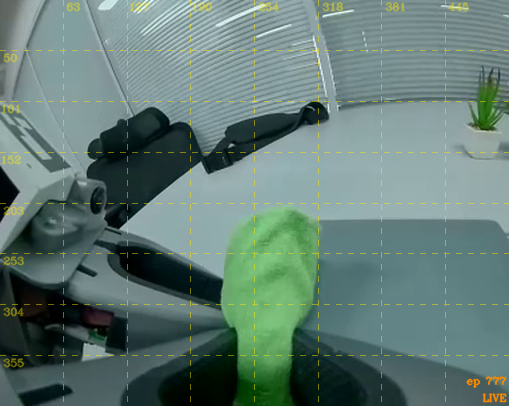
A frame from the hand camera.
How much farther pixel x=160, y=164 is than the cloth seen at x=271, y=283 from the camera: 86 centimetres.
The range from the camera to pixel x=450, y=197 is 17 centimetres.
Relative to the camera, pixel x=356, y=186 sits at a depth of 24 centimetres.
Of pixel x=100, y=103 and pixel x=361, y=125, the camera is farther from pixel x=100, y=103.
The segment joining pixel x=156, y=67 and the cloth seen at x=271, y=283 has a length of 122 centimetres.
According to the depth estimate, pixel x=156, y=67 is 91 centimetres from the camera.
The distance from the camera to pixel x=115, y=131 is 88 centimetres.
